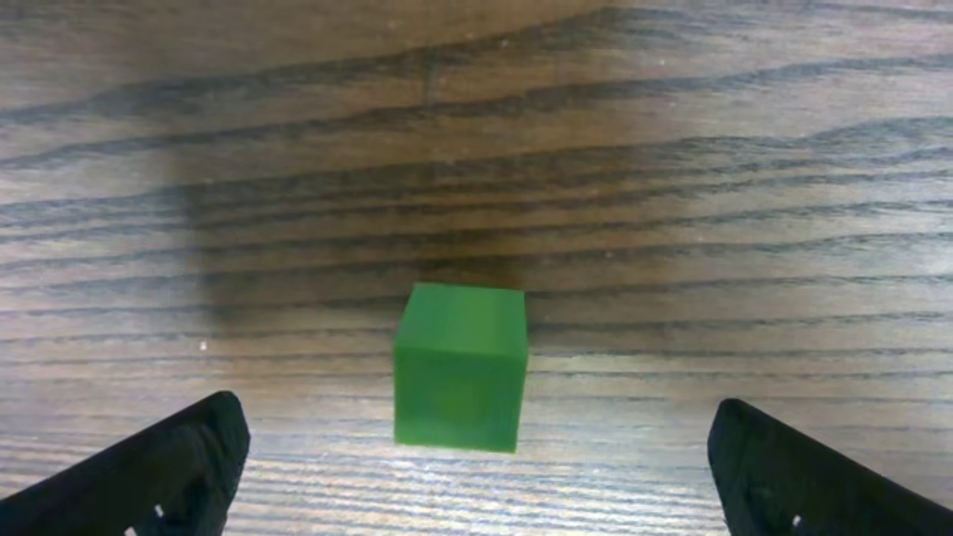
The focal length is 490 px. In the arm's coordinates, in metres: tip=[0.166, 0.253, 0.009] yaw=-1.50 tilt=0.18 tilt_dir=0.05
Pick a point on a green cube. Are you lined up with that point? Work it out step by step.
Green cube: pixel (463, 367)
Where the gripper would land: (479, 417)
Gap right in the picture ≈ -0.002 m
Gap up in the picture ≈ 0.012 m
Picture right, in the arm's axes = (cos(yaw), sin(yaw)) = (cos(-1.50), sin(-1.50)) = (0.071, -0.997)
Picture up, in the arm's axes = (-sin(yaw), cos(yaw)) = (0.997, 0.071)
Move = gap right × picture right + gap up × picture up = -0.002 × (0.071, -0.997) + 0.012 × (0.997, 0.071) = (0.012, 0.003) m
Goal = tip + move = (0.166, 0.253) + (0.012, 0.003) = (0.178, 0.256) m
Distance to move = √(0.012² + 0.003²) = 0.012 m
Lined up (within 0.02 m)? 0.012 < 0.02, so yes
